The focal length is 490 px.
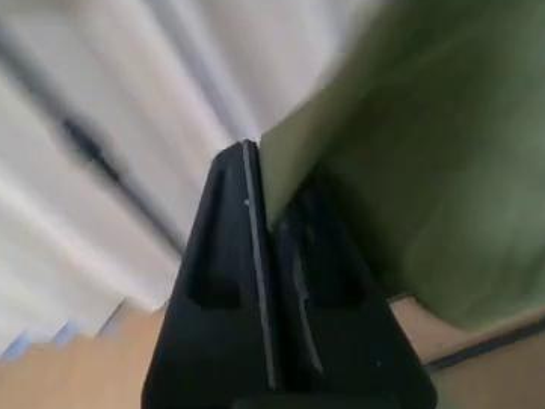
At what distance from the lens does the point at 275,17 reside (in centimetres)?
72.3

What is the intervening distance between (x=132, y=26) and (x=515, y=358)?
924 mm

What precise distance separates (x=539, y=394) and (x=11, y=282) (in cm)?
108.1

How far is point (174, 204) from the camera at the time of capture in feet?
3.187

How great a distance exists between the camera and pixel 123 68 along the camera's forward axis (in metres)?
0.759

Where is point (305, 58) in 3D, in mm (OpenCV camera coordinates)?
(53, -236, 780)

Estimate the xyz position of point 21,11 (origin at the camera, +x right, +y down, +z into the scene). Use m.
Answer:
(-0.333, -0.258, 0.604)

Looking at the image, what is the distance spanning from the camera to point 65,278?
1123mm

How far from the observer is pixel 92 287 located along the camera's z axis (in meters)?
1.199

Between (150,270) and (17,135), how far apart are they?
1.628 ft

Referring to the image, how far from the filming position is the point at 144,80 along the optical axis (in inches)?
30.71

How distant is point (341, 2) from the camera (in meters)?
0.702

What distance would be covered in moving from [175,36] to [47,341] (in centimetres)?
102.9

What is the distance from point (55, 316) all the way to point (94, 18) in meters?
0.777

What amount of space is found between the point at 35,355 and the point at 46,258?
0.436 meters

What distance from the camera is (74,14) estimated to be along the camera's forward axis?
26.13 inches

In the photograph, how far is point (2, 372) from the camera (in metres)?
1.330

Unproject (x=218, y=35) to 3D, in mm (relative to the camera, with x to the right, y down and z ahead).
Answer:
(-77, -241, 677)
